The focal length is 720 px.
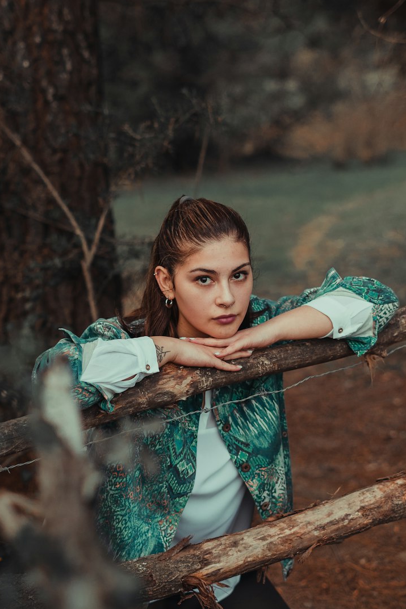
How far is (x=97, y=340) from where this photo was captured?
201cm

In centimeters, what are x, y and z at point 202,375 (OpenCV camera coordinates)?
(0, 20, 206)

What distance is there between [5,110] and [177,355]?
6.64 feet

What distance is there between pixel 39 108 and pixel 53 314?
103cm

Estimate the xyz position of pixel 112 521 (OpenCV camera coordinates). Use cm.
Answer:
(-28, 67, 222)

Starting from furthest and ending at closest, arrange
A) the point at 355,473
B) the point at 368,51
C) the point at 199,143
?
the point at 368,51, the point at 199,143, the point at 355,473

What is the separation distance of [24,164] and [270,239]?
7078 millimetres

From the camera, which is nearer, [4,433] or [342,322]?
[4,433]

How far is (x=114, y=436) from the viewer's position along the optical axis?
2103 mm

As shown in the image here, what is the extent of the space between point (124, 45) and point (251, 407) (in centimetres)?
652

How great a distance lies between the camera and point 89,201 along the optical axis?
12.1ft

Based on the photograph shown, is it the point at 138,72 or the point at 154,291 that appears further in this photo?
the point at 138,72

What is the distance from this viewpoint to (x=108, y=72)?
8133 mm

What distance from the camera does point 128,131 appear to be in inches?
133

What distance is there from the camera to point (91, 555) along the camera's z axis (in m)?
0.84

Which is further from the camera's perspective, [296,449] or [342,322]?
[296,449]

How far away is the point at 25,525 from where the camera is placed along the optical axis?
889 millimetres

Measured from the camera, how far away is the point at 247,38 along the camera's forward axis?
12223mm

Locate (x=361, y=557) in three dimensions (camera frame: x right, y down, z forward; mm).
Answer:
(807, 1287, 3673)

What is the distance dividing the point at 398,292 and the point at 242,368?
19.4ft

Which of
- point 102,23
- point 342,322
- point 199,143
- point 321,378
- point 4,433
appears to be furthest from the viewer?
point 199,143

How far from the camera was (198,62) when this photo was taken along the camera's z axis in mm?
10873

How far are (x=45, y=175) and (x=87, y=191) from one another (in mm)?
228
